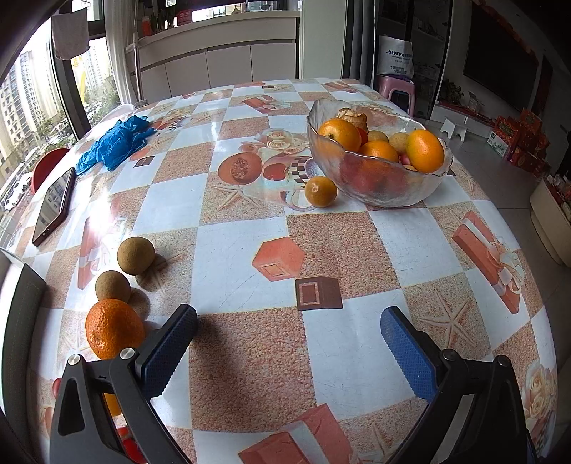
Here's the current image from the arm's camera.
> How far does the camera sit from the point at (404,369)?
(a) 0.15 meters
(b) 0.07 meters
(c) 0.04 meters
b
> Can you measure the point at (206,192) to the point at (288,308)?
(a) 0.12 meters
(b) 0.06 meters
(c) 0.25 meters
a
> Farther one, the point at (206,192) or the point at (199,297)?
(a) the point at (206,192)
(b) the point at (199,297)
a
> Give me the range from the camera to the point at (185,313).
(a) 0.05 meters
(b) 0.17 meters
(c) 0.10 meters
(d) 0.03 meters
c
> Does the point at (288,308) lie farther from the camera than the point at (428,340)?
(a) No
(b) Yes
b
